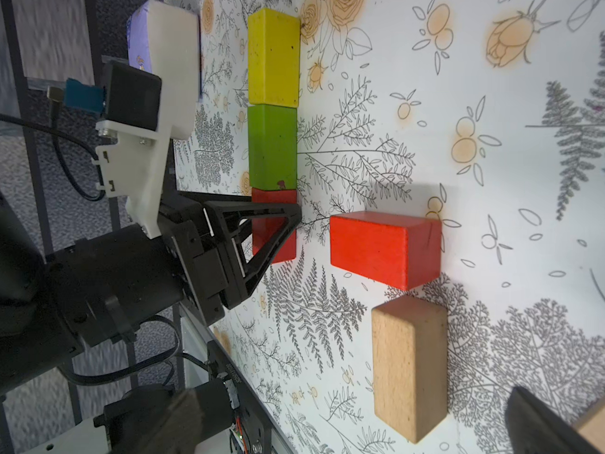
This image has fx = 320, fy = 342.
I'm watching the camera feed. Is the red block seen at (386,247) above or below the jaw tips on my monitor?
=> above
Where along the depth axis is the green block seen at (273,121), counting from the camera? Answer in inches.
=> 9.6
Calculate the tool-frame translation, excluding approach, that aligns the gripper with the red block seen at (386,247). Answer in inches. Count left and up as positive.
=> -0.7, +0.3
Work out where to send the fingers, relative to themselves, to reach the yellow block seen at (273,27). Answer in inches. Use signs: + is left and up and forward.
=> +2.2, +4.1, +7.8
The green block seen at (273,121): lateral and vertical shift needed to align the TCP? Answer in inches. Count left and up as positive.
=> +2.3, +1.8
